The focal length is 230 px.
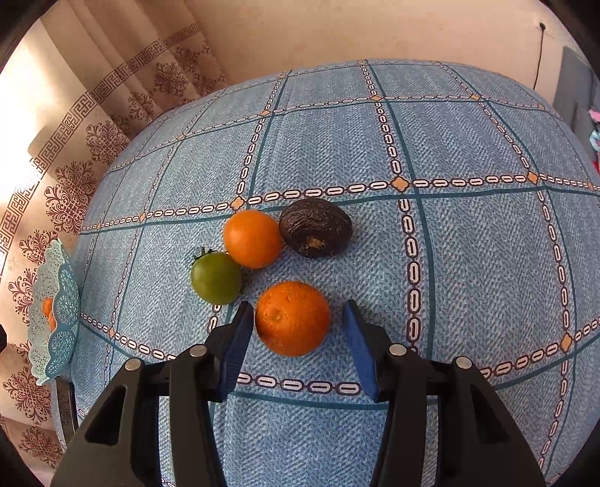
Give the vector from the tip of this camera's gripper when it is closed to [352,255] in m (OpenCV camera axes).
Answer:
(0.032, -0.032, 0.008)

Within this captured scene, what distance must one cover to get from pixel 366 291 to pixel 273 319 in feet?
0.181

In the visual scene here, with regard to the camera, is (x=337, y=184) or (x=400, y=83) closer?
(x=337, y=184)

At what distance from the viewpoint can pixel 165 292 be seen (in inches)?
6.49

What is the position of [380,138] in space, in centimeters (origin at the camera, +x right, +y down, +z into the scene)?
(6.9, -9.1, 16.9)

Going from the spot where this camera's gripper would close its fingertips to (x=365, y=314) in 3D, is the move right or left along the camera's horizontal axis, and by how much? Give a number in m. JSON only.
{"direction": "right", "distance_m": 0.036}

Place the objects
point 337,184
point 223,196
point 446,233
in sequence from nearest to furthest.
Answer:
point 446,233
point 337,184
point 223,196

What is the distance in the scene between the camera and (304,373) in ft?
0.378

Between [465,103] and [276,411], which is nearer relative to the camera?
[276,411]

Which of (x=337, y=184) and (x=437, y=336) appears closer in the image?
(x=437, y=336)

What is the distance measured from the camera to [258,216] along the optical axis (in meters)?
0.134

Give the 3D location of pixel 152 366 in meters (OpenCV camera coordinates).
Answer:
(-0.057, 0.047, 0.069)

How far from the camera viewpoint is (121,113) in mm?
372

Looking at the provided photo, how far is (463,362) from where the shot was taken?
61mm

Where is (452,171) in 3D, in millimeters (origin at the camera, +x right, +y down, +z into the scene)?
(116, -57, 139)

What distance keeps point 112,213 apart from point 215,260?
0.812ft

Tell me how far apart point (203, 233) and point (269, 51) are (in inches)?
36.42

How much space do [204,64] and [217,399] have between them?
3.479 ft

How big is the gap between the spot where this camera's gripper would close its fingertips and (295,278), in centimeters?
2.2

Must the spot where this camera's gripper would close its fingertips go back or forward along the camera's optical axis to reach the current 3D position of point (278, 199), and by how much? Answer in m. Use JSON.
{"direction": "forward", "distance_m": 0.041}

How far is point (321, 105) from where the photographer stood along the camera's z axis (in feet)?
0.714

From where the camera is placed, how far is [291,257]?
149 mm

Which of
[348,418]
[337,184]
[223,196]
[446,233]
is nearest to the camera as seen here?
[348,418]

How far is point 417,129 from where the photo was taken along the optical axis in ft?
0.539

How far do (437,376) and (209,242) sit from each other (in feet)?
0.564

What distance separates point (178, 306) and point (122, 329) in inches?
3.07

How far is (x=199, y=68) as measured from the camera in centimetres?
67.3
